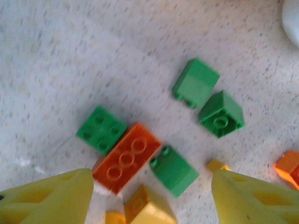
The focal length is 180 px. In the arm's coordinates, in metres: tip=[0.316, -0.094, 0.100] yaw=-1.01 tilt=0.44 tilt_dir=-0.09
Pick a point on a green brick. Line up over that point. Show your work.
Green brick: pixel (174, 170)
Going straight down, the gripper lands at: (130, 141)
Offset right in the image ≈ 0.039 m
Offset up in the image ≈ -0.030 m
Image right, in the arm's axes = (cos(yaw), sin(yaw)) = (cos(-1.01), sin(-1.01)) = (0.532, -0.847)
Image up, in the arm's axes = (-sin(yaw), cos(yaw)) = (0.847, 0.532)
Move = offset right * image right + offset up * image up = 0.039 * (0.532, -0.847) + (-0.030) * (0.847, 0.532) = (-0.005, -0.049) m
Goal = tip + move = (0.316, -0.094) + (-0.005, -0.049) = (0.311, -0.143) m
Distance to move = sqrt((-0.005)^2 + (-0.049)^2) = 0.049 m
Lined up already (within 0.02 m)? 0.049 >= 0.02, so no
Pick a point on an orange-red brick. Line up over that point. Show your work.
Orange-red brick: pixel (127, 157)
Going straight down, the gripper lands at: (130, 141)
Offset right in the image ≈ -0.004 m
Offset up in the image ≈ -0.015 m
Image right, in the arm's axes = (cos(yaw), sin(yaw)) = (cos(-1.01), sin(-1.01)) = (0.532, -0.847)
Image up, in the arm's axes = (-sin(yaw), cos(yaw)) = (0.847, 0.532)
Move = offset right * image right + offset up * image up = -0.004 * (0.532, -0.847) + (-0.015) * (0.847, 0.532) = (-0.015, -0.005) m
Goal = tip + move = (0.316, -0.094) + (-0.015, -0.005) = (0.301, -0.099) m
Distance to move = sqrt((-0.015)^2 + (-0.005)^2) = 0.016 m
Lined up already (within 0.02 m)? 0.016 < 0.02, so yes
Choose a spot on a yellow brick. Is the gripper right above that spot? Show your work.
Yellow brick: pixel (147, 205)
Going straight down, the gripper lands at: (130, 141)
Offset right in the image ≈ 0.012 m
Offset up in the image ≈ -0.057 m
Image right, in the arm's axes = (cos(yaw), sin(yaw)) = (cos(-1.01), sin(-1.01)) = (0.532, -0.847)
Image up, in the arm's axes = (-sin(yaw), cos(yaw)) = (0.847, 0.532)
Move = offset right * image right + offset up * image up = 0.012 * (0.532, -0.847) + (-0.057) * (0.847, 0.532) = (-0.042, -0.040) m
Goal = tip + move = (0.316, -0.094) + (-0.042, -0.040) = (0.274, -0.134) m
Distance to move = sqrt((-0.042)^2 + (-0.040)^2) = 0.058 m
Lined up (within 0.02 m)? 0.058 >= 0.02, so no
